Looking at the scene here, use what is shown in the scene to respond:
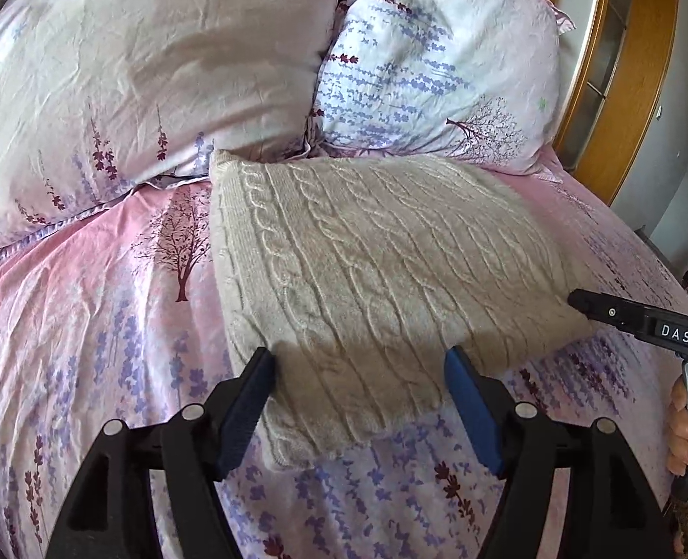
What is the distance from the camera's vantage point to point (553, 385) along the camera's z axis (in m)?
0.152

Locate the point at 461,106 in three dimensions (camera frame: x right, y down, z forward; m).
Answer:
(0.132, -0.198, 0.282)

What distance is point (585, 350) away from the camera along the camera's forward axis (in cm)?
17.4

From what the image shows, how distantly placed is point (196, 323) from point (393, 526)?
0.146 metres

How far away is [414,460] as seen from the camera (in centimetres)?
12.0

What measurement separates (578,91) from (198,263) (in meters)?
0.909

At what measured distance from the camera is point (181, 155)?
0.729 ft

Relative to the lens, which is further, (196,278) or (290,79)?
(290,79)

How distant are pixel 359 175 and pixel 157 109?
17.4 cm

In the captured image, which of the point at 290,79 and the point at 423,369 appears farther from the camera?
the point at 290,79

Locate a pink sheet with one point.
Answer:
(94,340)

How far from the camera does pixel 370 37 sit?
8.76 inches

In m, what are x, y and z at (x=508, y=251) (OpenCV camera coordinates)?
(0.102, -0.018, 0.165)

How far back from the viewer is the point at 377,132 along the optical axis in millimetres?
295

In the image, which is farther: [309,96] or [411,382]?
[309,96]

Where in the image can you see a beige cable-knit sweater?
[382,272]

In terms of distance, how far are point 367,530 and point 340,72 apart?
34.7 centimetres

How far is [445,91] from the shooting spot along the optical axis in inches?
10.59

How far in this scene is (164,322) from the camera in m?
0.150
